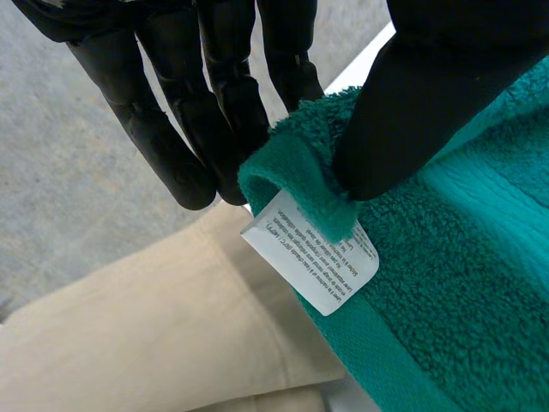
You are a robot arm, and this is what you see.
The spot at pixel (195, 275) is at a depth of 193 mm.
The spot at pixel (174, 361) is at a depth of 161 mm.
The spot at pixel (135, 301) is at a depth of 188 mm.
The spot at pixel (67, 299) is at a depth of 200 mm.
